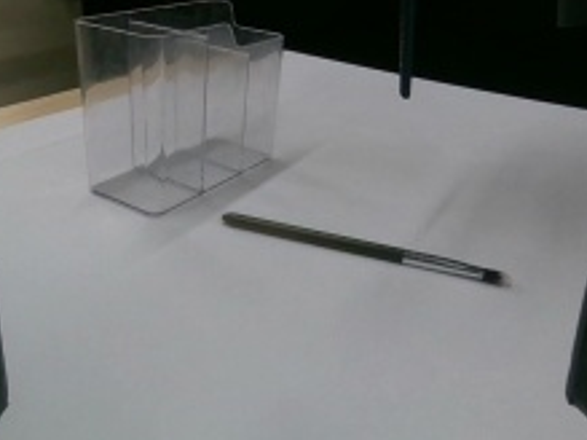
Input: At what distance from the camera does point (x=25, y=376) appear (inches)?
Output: 8.1 inches
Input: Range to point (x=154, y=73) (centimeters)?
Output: 29.4 centimeters
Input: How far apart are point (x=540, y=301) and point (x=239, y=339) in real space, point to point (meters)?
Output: 0.152 meters
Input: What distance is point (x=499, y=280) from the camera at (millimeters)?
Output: 306 millimeters
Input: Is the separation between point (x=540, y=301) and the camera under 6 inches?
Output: no
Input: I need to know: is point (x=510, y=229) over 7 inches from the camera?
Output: yes
